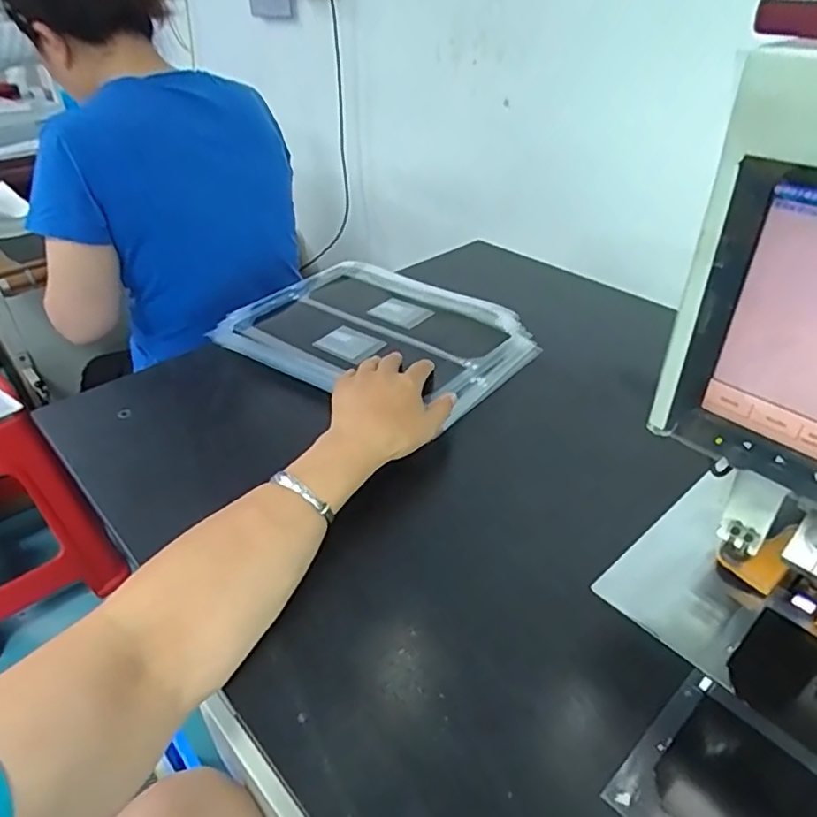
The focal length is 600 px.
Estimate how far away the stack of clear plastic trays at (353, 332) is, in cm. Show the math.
Opposite edges: (210, 334), (540, 349)
True size ≈ 38.6 cm
Apparent size = sqrt((540 - 210)^2 + (349 - 334)^2) = 330 px
Depth = focal length * true size / apparent size = 600 * 38.6 / 330 = 70.2 cm
